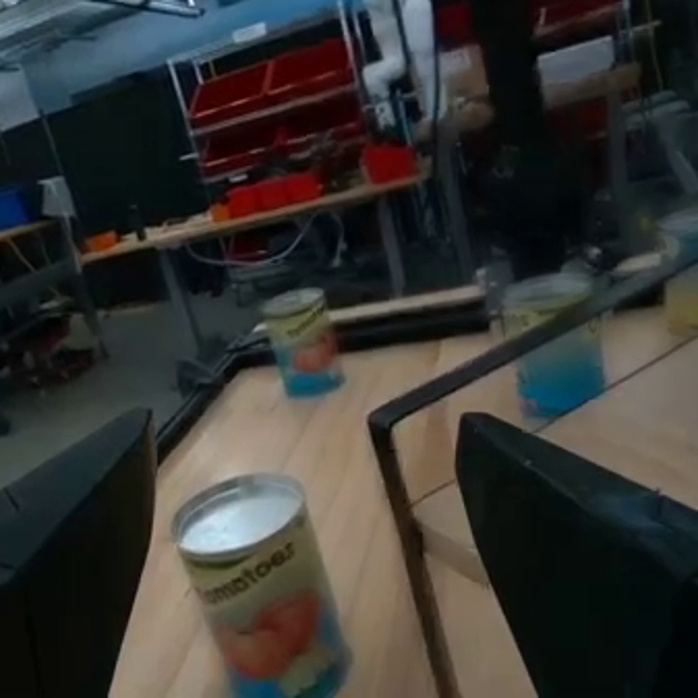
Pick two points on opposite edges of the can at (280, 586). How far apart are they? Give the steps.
Actual size ≈ 6.1 cm
Edge pixels: (203, 609), (326, 574)
Size in the image = √((326 − 203)² + (609 − 574)²) = 128 px
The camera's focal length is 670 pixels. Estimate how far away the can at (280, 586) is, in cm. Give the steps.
Distance = focal length × actual size / size in the image = 670 × 6.1 / 128 = 31.9 cm
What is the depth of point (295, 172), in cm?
317.5
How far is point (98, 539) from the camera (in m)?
0.075
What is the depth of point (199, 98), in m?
3.854
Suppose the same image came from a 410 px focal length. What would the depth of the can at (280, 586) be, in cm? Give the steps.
Distance = focal length × actual size / size in the image = 410 × 6.1 / 128 = 19.5 cm
